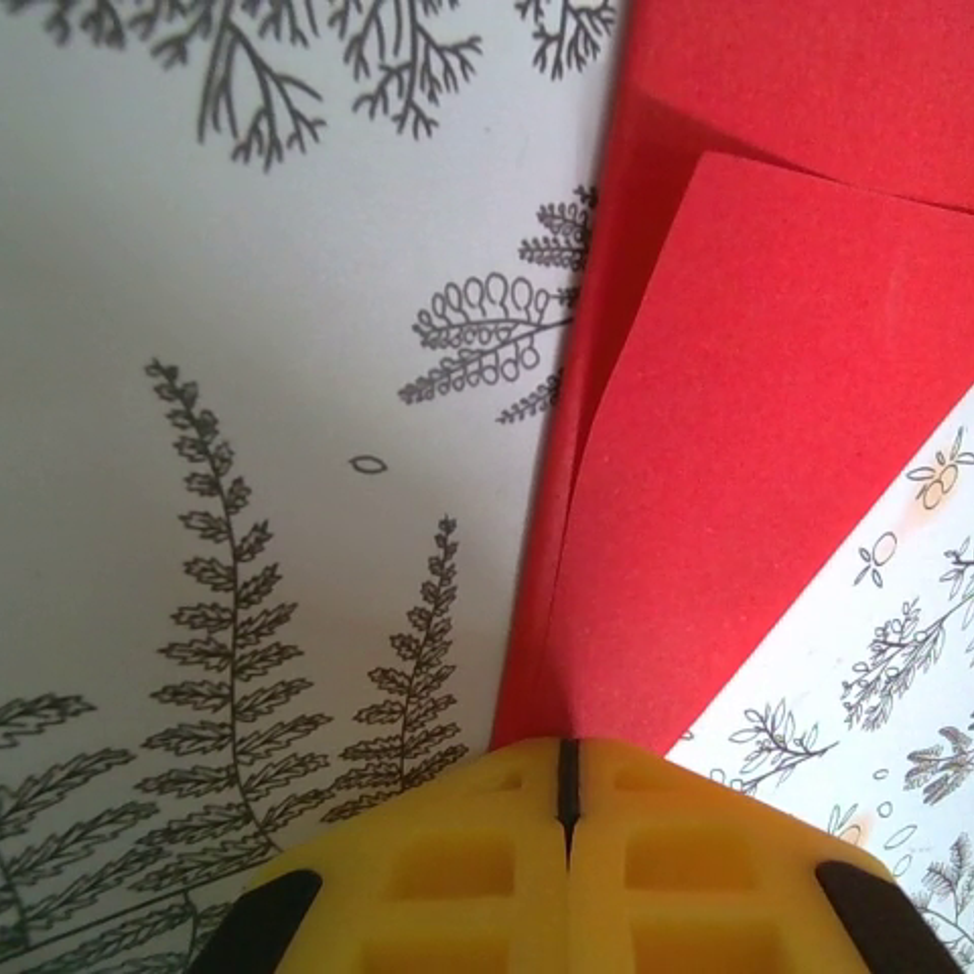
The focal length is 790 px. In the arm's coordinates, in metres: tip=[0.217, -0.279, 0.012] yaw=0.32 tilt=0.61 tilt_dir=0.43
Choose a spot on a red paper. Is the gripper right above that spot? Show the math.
Red paper: pixel (960, 106)
Where the gripper would land: (557, 769)
Error right in the image ≈ 0.060 m
Error up in the image ≈ 0.074 m
Image right, in the arm's axes = (cos(yaw), sin(yaw)) = (cos(0.32), sin(0.32)) = (0.949, 0.315)
Image up, in the arm's axes = (-sin(yaw), cos(yaw)) = (-0.315, 0.949)
Move = error right * image right + error up * image up = 0.060 * (0.949, 0.315) + 0.074 * (-0.315, 0.949) = (0.034, 0.089) m
Goal = tip + move = (0.217, -0.279) + (0.034, 0.089) = (0.251, -0.190) m
Length of the move = sqrt(0.034^2 + 0.089^2) = 0.095 m
Lined up (within 0.02 m)? 0.095 >= 0.02, so no
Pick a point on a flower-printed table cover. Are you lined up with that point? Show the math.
Flower-printed table cover: pixel (240, 258)
Where the gripper would land: (557, 769)
Error right in the image ≈ -0.027 m
Error up in the image ≈ 0.062 m
Image right, in the arm's axes = (cos(yaw), sin(yaw)) = (cos(0.32), sin(0.32)) = (0.949, 0.315)
Image up, in the arm's axes = (-sin(yaw), cos(yaw)) = (-0.315, 0.949)
Move = error right * image right + error up * image up = -0.027 * (0.949, 0.315) + 0.062 * (-0.315, 0.949) = (-0.045, 0.050) m
Goal = tip + move = (0.217, -0.279) + (-0.045, 0.050) = (0.172, -0.229) m
Length of the move = sqrt((-0.045)^2 + 0.050^2) = 0.067 m
Lined up (within 0.02 m)? 0.067 >= 0.02, so no
